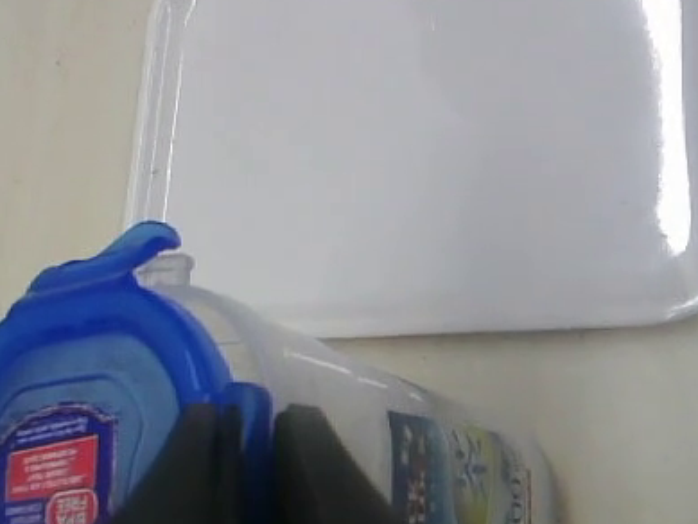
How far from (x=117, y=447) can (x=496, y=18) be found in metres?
0.255

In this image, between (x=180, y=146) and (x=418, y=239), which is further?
(x=180, y=146)

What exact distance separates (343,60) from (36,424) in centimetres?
26.1

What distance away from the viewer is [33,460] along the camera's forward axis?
144mm

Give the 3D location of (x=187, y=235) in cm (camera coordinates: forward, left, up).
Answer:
(39.7, 7.3, 1.2)

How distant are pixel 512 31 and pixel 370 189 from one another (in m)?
0.078

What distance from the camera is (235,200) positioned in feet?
1.272

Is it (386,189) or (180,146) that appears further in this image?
(180,146)

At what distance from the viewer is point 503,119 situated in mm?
330

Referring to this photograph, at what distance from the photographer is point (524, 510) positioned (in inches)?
9.79

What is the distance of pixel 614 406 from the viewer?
0.940 ft

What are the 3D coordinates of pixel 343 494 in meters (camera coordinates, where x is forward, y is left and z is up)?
(0.090, 0.001, -0.024)

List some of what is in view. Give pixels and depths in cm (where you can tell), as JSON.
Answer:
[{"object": "clear container", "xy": [323, 392]}, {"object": "printed sticker", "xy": [56, 496], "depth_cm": 14.0}, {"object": "tray", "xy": [449, 103], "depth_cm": 34.3}]

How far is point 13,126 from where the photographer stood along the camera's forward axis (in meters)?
0.494

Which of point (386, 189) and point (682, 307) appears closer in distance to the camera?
point (682, 307)

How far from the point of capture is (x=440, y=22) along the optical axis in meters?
0.354

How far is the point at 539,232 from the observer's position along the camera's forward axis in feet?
1.024

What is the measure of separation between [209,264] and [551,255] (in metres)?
0.152
